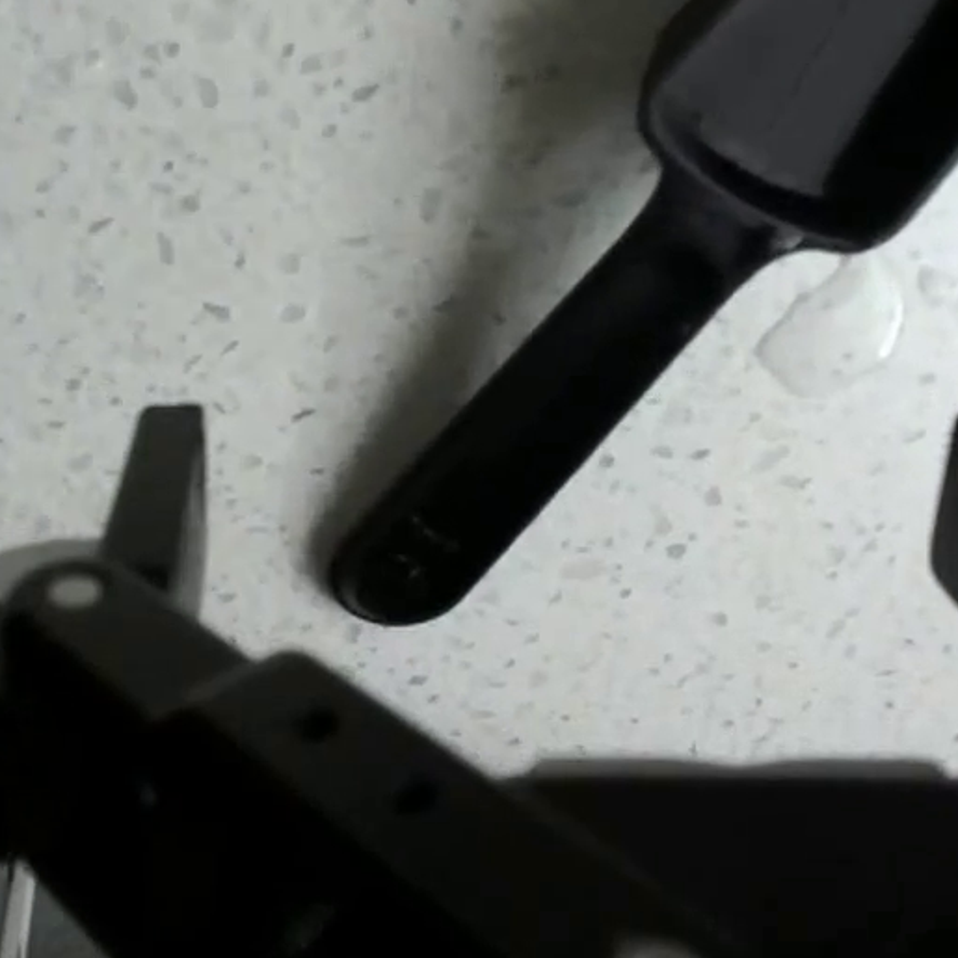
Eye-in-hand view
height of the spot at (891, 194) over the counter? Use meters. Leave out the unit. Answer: 0.027
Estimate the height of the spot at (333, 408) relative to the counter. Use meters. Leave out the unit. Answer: 0.000
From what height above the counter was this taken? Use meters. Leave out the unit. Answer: 0.188
